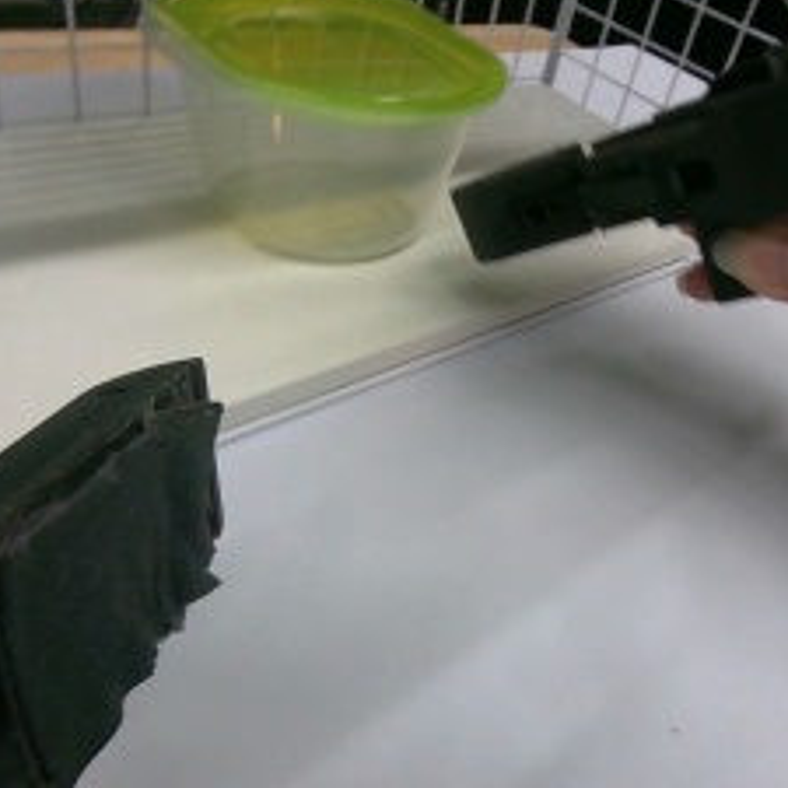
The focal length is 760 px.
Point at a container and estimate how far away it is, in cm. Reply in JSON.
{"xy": [313, 148], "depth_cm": 21.8}
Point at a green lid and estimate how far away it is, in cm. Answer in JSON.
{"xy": [341, 50], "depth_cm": 26.8}
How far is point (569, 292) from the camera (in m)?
0.289
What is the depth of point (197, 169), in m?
0.277
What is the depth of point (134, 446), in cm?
7.1
